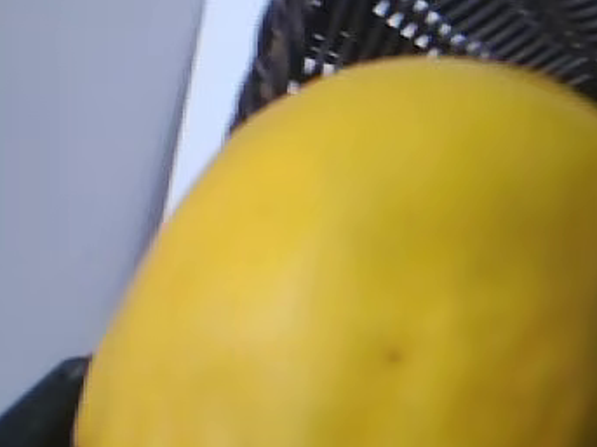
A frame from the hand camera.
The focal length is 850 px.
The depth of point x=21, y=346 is 381 mm.
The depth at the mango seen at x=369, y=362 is 78 mm.
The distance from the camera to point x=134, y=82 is 406 mm.
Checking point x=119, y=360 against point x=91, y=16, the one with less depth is point x=119, y=360.
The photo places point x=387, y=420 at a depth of 77 mm.
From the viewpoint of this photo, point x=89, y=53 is 393 mm away.
